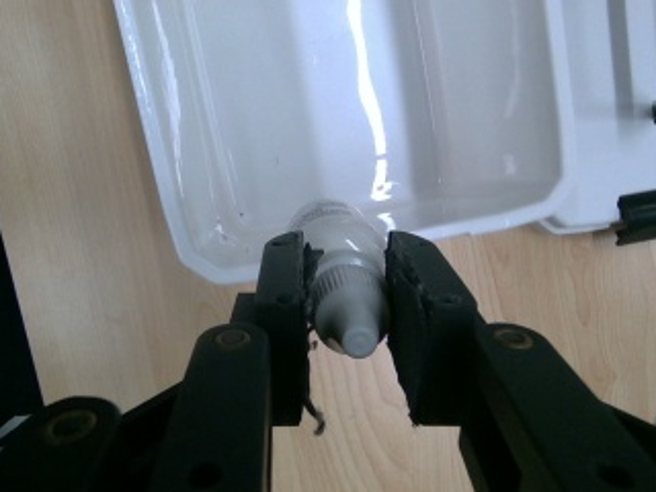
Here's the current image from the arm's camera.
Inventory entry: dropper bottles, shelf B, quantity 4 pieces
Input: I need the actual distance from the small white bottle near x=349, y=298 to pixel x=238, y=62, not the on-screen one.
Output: 9.7 inches.
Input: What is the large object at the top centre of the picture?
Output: A white tray
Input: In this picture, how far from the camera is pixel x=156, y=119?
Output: 7.0 inches.
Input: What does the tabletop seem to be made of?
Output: It seems to be made of light wood or a wood-look laminate.
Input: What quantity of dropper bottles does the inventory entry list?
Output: The entry lists 4 pieces.
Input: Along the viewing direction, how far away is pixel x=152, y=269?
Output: 12.0 inches.
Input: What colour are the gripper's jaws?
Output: Black
